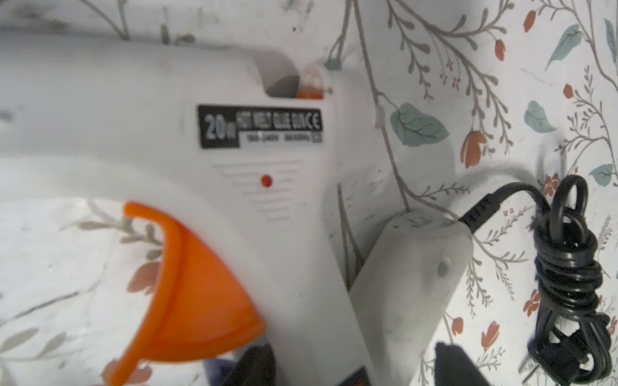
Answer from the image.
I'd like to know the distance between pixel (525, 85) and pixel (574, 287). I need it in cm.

10.5

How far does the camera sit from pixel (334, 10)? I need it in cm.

10.4

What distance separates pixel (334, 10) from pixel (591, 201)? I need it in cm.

21.6

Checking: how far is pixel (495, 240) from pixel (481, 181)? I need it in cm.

3.6

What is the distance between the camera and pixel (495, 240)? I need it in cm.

16.8

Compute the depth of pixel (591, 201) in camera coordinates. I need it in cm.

20.5

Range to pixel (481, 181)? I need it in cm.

15.2

